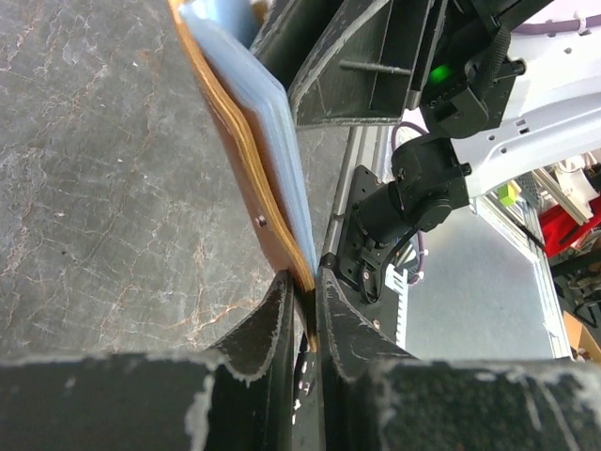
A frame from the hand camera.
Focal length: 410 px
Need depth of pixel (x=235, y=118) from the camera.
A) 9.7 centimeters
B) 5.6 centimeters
A)
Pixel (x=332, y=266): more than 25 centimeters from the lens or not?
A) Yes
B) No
A)
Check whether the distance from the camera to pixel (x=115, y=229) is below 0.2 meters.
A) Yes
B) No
B)
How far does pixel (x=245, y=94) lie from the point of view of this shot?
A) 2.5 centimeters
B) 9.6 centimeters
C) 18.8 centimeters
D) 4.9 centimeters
B)
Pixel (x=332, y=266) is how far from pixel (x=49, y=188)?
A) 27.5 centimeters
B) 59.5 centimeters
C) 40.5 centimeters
A)
